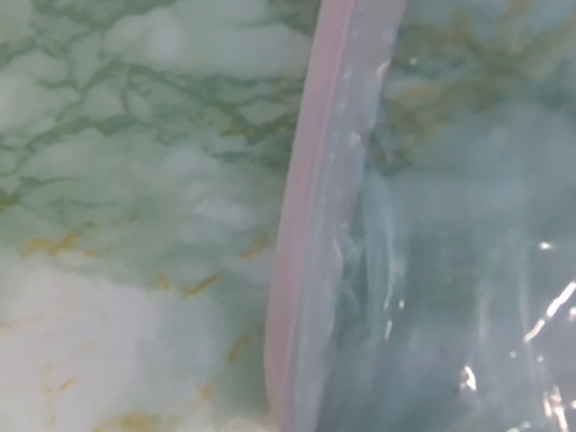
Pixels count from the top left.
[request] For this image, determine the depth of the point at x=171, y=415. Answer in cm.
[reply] It's 10.7 centimeters away.
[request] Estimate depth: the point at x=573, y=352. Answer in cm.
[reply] 9.2 centimeters, roughly.
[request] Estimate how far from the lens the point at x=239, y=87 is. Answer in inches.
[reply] Roughly 3.6 inches from the viewpoint.
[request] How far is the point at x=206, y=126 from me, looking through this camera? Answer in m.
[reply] 0.094 meters, roughly.
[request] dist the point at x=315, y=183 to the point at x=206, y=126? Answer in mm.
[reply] They're about 24 millimeters apart.
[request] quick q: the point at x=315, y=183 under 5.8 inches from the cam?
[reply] Yes.
